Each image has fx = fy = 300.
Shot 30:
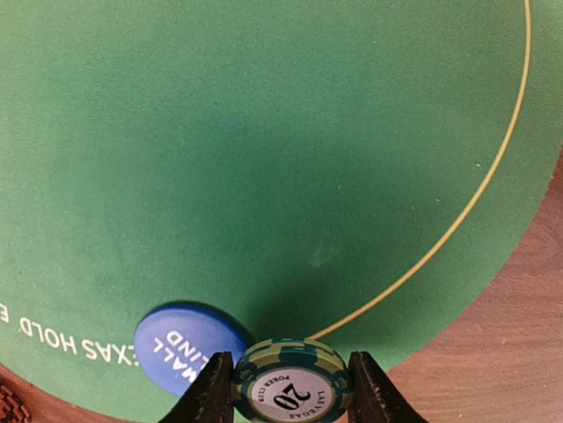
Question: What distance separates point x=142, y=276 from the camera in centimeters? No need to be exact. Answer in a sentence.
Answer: From where the picture was taken, point x=142, y=276 is about 10 centimetres away.

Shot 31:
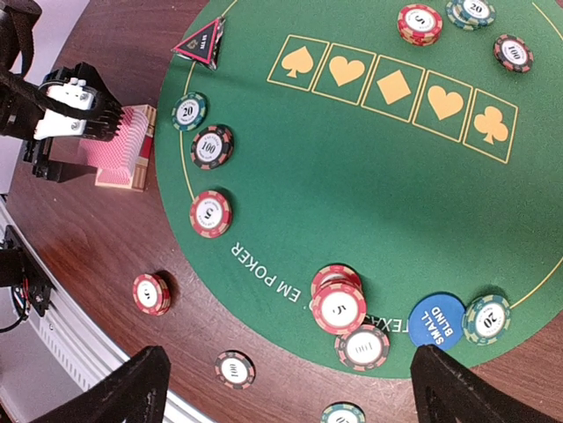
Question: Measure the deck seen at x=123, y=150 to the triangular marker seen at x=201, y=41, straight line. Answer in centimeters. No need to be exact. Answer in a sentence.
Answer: Between the deck seen at x=123, y=150 and the triangular marker seen at x=201, y=41, the distance is 14 centimetres.

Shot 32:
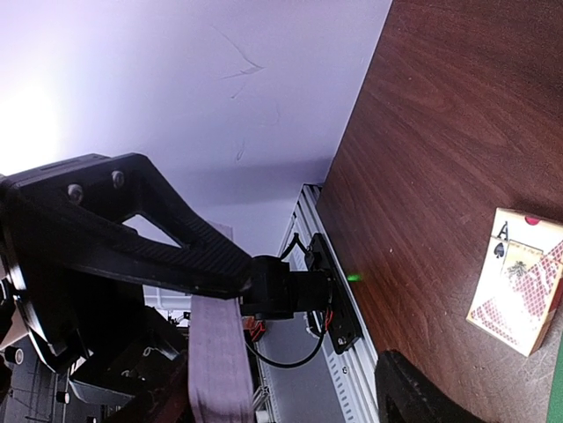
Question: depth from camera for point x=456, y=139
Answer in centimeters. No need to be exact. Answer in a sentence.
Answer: In camera coordinates, point x=456, y=139 has a depth of 24 centimetres.

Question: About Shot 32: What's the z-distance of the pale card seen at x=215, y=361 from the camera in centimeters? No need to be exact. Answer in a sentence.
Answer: The pale card seen at x=215, y=361 is at a depth of 6 centimetres.

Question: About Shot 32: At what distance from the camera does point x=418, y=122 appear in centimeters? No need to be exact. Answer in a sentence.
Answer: Point x=418, y=122 has a depth from the camera of 29 centimetres.

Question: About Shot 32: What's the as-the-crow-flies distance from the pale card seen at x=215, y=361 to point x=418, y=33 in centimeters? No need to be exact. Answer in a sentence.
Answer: As the crow flies, the pale card seen at x=215, y=361 to point x=418, y=33 is 37 centimetres.

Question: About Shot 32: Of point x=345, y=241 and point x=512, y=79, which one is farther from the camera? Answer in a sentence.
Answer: Comparing how far point x=512, y=79 and point x=345, y=241 are from the camera, the farther is point x=345, y=241.

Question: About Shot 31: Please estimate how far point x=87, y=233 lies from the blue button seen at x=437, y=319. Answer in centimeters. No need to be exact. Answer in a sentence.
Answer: The distance of point x=87, y=233 from the blue button seen at x=437, y=319 is about 39 centimetres.

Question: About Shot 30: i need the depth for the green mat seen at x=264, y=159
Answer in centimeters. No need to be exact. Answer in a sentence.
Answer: Measured from the camera, the green mat seen at x=264, y=159 is 10 centimetres away.

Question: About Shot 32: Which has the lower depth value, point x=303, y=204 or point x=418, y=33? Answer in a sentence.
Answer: Measured from the camera, the closer of point x=303, y=204 and point x=418, y=33 is point x=418, y=33.

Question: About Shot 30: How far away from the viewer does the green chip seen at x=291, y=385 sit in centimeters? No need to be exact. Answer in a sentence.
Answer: The depth at the green chip seen at x=291, y=385 is 8 centimetres.

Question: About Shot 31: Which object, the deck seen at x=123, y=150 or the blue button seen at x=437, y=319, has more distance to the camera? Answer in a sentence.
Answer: For the deck seen at x=123, y=150 versus the blue button seen at x=437, y=319, the deeper object is the deck.

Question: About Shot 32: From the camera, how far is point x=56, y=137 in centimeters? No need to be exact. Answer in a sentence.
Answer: From where the picture was taken, point x=56, y=137 is about 42 centimetres away.

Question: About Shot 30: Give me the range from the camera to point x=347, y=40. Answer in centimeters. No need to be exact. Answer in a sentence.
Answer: The z-distance from the camera to point x=347, y=40 is 9 centimetres.

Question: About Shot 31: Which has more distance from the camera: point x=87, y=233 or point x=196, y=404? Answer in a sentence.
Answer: Of point x=196, y=404 and point x=87, y=233, the one farther from the camera is point x=87, y=233.

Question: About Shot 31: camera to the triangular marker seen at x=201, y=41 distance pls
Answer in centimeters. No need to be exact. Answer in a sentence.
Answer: The triangular marker seen at x=201, y=41 is at a depth of 27 centimetres.

